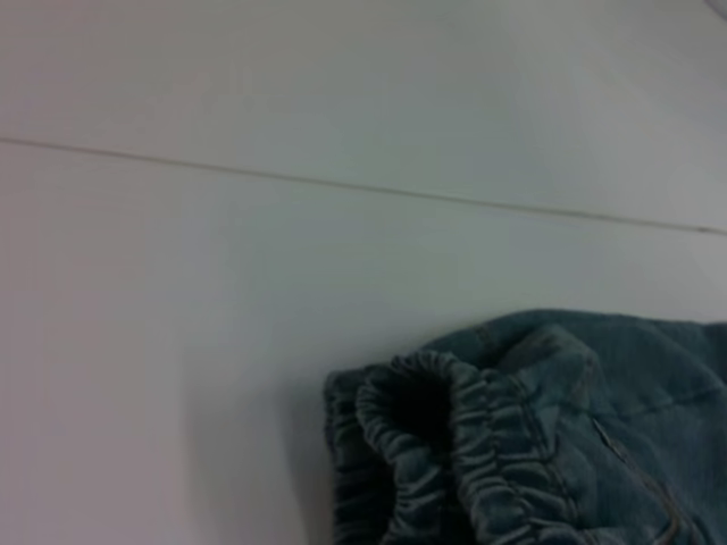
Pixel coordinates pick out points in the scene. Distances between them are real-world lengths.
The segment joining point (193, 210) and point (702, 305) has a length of 32 centimeters.
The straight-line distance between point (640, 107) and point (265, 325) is 49 centimeters.
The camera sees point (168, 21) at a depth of 44 centimeters.
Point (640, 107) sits 64 centimeters from the camera.
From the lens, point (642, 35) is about 80 centimeters away.
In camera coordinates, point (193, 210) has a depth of 33 centimeters.
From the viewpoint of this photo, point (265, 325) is 30 centimeters away.
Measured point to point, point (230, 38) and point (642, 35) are 55 centimeters apart.
